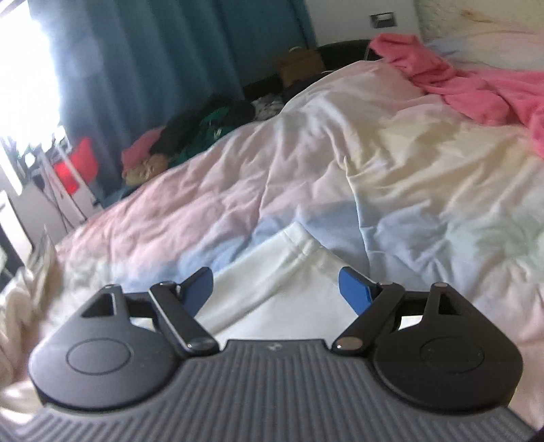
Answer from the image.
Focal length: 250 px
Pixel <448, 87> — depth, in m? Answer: 0.440 m
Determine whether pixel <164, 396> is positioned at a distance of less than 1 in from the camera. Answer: Nope
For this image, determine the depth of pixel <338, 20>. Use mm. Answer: 1226 mm
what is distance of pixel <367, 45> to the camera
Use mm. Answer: 1134 mm
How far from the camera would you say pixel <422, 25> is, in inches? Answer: 27.8 in
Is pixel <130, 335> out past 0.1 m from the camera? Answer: Nope
